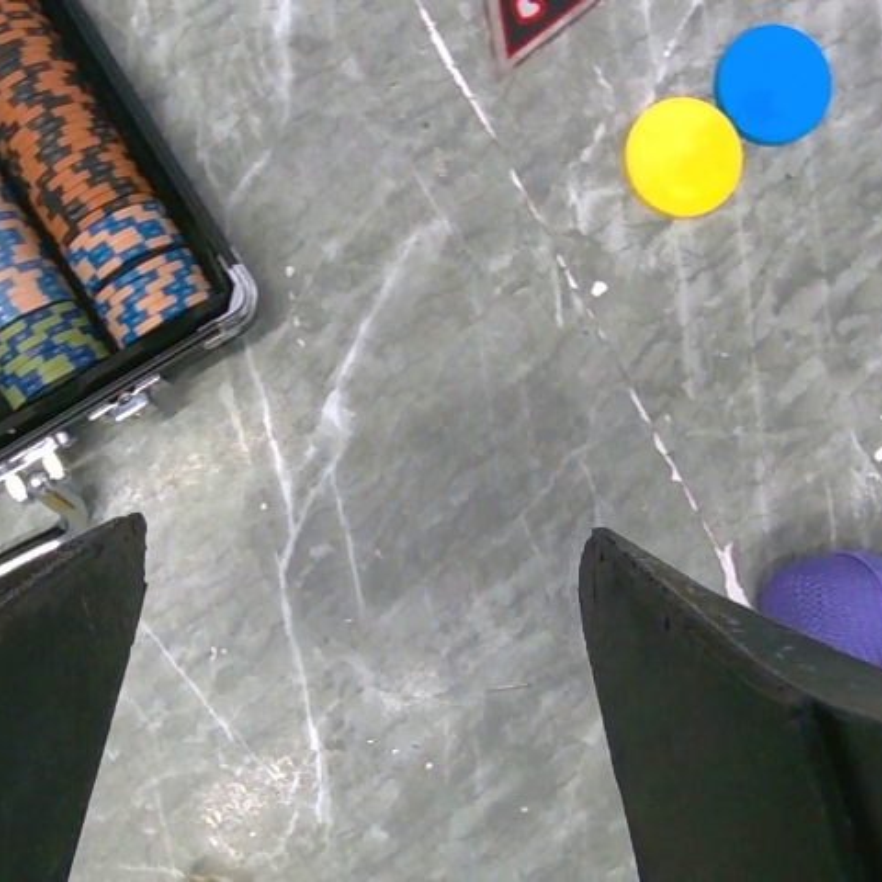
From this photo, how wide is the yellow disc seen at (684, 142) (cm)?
4.9 centimetres.

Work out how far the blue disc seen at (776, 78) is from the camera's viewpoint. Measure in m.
0.332 metres.

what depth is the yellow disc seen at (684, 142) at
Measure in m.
0.328 metres.

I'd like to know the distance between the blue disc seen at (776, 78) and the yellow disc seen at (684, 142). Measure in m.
0.050 metres.

